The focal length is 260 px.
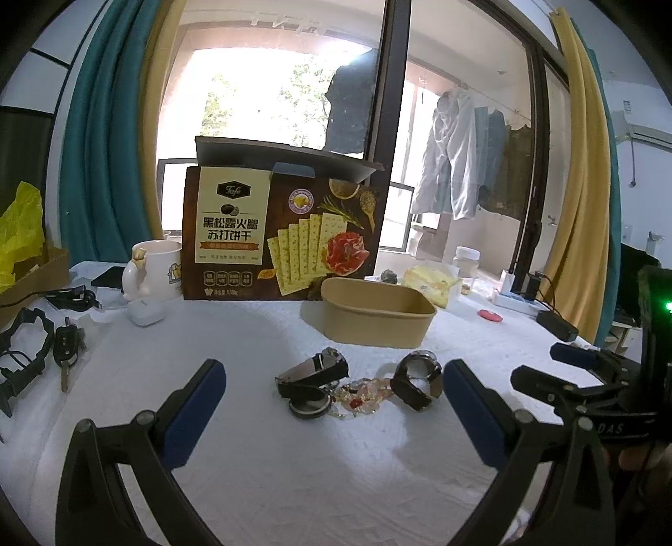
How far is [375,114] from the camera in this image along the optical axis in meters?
0.618

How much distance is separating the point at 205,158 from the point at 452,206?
1392 mm

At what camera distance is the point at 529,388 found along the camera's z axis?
0.123m

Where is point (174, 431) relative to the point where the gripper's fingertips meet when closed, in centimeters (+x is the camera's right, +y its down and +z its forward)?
(-5.0, 1.1, -7.0)

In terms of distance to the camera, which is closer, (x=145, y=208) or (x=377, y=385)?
(x=377, y=385)

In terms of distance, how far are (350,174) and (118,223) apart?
0.498m

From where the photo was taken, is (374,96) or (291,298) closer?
(291,298)

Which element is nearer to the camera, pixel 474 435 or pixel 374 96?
pixel 474 435

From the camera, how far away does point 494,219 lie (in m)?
1.795

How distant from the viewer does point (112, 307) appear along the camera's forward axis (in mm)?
280

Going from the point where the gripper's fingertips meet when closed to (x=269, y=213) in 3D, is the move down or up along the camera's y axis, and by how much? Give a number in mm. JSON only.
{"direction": "up", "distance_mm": 144}

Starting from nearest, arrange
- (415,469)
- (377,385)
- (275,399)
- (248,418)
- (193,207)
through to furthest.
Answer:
(415,469) < (248,418) < (275,399) < (377,385) < (193,207)

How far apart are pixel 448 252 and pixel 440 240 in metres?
0.193

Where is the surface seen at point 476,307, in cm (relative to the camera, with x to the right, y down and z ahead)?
(32.9, 4.9, 52.2)

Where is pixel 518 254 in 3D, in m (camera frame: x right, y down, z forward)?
(0.857, -0.147, 0.962)

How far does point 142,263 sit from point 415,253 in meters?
2.306

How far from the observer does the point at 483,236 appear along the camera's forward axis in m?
1.928

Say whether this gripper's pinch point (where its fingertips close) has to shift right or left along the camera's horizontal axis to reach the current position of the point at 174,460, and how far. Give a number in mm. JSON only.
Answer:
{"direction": "left", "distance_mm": 50}

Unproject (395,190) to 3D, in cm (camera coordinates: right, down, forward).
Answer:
(60.8, -92.1, 230.7)

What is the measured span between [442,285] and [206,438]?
488 millimetres

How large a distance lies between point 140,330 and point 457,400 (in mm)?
348

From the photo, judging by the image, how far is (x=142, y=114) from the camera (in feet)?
1.026

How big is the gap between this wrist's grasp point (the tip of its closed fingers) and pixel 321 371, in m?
0.114

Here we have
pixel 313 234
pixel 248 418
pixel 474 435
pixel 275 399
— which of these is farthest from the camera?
pixel 313 234

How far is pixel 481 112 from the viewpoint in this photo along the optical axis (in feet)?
3.738

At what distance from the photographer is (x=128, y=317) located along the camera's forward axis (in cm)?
27.9

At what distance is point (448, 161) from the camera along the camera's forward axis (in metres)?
1.418
